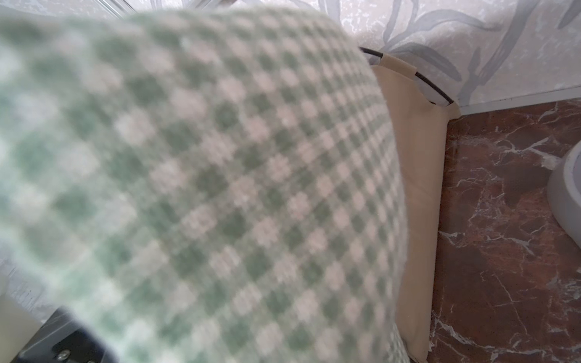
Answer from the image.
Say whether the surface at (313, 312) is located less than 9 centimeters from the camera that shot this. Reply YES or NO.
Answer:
YES
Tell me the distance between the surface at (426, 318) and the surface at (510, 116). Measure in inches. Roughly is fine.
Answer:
Estimated: 13 inches.
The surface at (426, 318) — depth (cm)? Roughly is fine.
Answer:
The surface at (426, 318) sits about 35 centimeters away.
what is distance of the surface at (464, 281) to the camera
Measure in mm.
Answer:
It's 341 millimeters away.
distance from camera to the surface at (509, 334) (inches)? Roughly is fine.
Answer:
The surface at (509, 334) sits about 11 inches away.
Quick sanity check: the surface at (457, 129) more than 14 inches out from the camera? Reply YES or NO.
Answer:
YES
